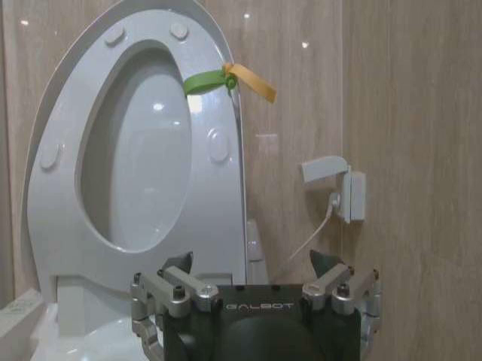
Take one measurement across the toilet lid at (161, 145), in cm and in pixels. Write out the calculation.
True size ≈ 37.4 cm
Opposite edges: (30, 153), (240, 141)
Apparent size = √((240 - 30)² + (153 - 141)²) = 210 px
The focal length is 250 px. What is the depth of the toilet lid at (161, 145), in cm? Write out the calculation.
Distance from the camera = focal length · true size / apparent size = 250 · 37.4 / 210 = 44.5 cm
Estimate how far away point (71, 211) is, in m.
0.418
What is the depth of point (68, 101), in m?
0.458
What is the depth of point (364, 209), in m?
0.627
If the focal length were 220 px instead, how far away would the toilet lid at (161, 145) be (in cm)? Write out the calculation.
Distance from the camera = focal length · true size / apparent size = 220 · 37.4 / 210 = 39.2 cm
